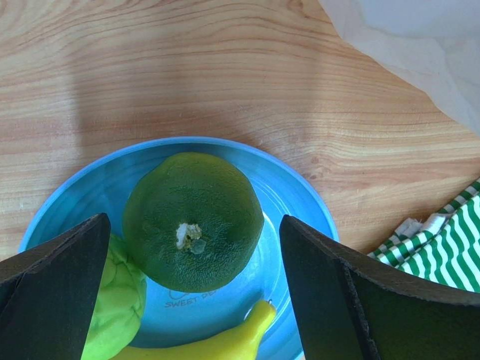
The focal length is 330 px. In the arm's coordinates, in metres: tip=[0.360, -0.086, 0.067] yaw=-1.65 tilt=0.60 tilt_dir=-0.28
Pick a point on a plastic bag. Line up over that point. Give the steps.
Plastic bag: pixel (439, 41)
Going straight down, the gripper lands at: (194, 224)
Offset right in the image ~ 0.153 m
Offset up in the image ~ 0.087 m
Image right, in the arm's axes = (cos(yaw), sin(yaw)) = (cos(-1.65), sin(-1.65)) = (-0.079, -0.997)
Image up, in the arm's axes = (-sin(yaw), cos(yaw)) = (0.997, -0.079)
Move = offset right * image right + offset up * image up = 0.153 * (-0.079, -0.997) + 0.087 * (0.997, -0.079) = (0.075, -0.159) m
New position = tip + move = (0.360, -0.086) + (0.075, -0.159) = (0.435, -0.245) m
Length of the move = sqrt(0.075**2 + (-0.159)**2) = 0.176 m
Already lined up (within 0.02 m)? 0.176 >= 0.02, so no
